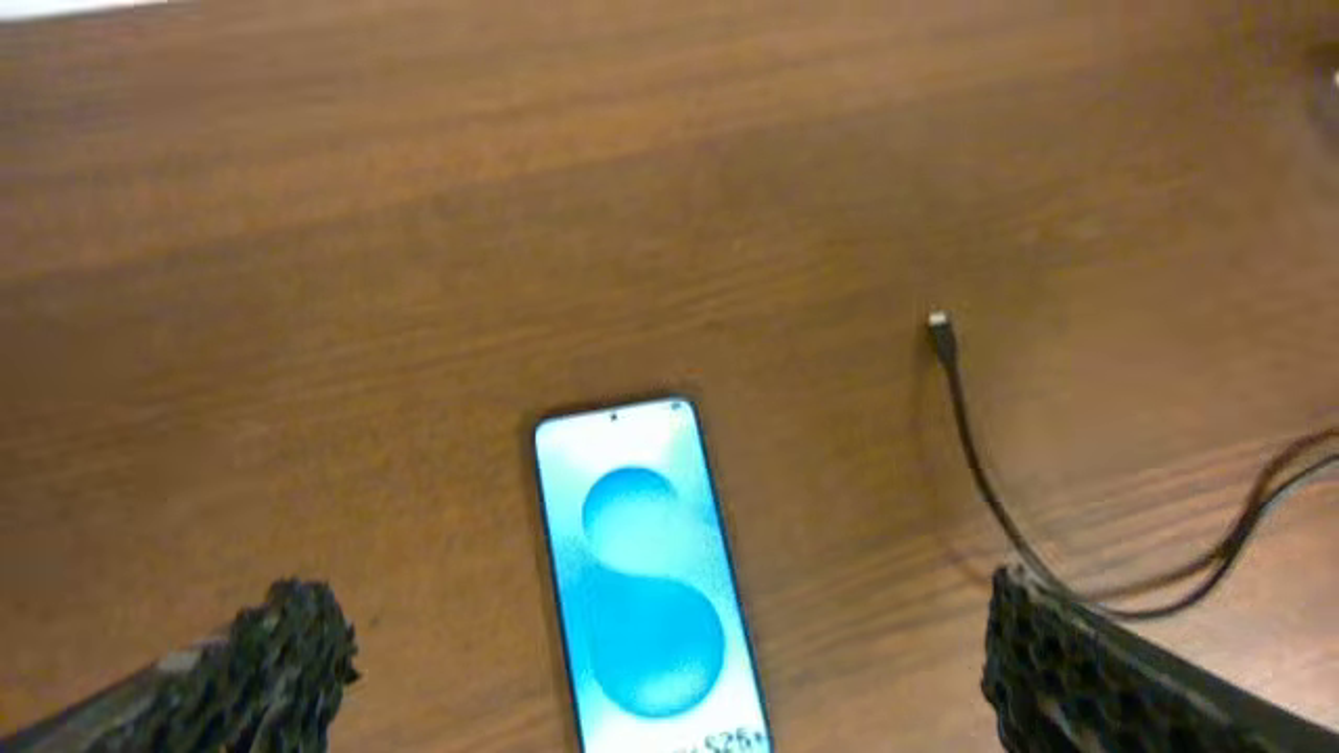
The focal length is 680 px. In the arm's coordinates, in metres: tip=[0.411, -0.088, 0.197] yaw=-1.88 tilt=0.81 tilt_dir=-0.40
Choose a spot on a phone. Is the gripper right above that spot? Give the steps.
Phone: pixel (662, 676)
Spot straight below the gripper: (619, 622)
Gap right in the picture ≈ 0.018 m
Gap up in the picture ≈ -0.020 m
Picture right, in the arm's axes = (cos(yaw), sin(yaw)) = (cos(-1.88), sin(-1.88)) = (-0.304, -0.953)
Picture up, in the arm's axes = (-sin(yaw), cos(yaw)) = (0.953, -0.304)
Move = gap right × picture right + gap up × picture up = 0.018 × (-0.304, -0.953) + (-0.020) × (0.953, -0.304) = (-0.025, -0.011) m
New position = tip + move = (0.411, -0.088) + (-0.025, -0.011) = (0.386, -0.099) m
Length of the move = √((-0.025)² + (-0.011)²) = 0.027 m
Lined up (within 0.02 m)? 0.027 ≥ 0.02, so no
